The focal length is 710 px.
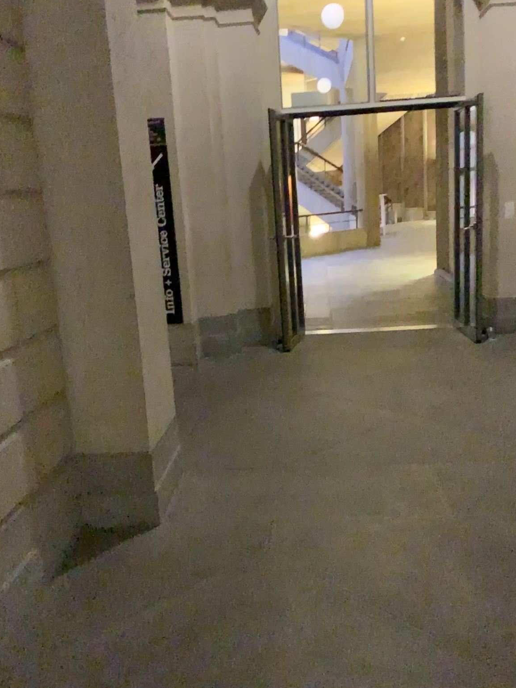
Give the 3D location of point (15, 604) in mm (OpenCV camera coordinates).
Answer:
(-874, 940, 2606)

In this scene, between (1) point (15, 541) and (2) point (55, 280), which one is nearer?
(1) point (15, 541)

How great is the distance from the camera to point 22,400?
2650mm

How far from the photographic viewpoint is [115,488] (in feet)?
10.6

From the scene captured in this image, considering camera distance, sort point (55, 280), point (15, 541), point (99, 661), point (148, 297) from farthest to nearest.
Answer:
1. point (148, 297)
2. point (55, 280)
3. point (15, 541)
4. point (99, 661)

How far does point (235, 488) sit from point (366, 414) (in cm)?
128

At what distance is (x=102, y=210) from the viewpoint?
300cm

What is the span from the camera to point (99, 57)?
2848mm

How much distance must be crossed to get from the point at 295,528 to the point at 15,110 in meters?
2.03

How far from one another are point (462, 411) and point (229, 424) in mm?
1480

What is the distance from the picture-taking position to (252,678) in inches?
84.9

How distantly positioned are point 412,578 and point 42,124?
2.31 m

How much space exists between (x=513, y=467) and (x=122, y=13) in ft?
9.26

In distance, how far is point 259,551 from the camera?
9.56 ft

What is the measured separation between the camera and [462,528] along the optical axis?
2.96 m

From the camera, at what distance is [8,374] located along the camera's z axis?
2.56m

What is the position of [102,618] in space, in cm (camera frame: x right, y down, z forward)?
(-54, 96, 252)

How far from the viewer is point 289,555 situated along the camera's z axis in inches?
113

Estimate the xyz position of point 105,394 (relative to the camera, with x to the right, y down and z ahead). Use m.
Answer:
(-0.67, 0.22, 3.17)

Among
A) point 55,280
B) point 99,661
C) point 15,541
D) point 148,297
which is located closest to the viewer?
point 99,661

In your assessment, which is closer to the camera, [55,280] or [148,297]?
[55,280]

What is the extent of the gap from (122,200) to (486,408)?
8.74ft
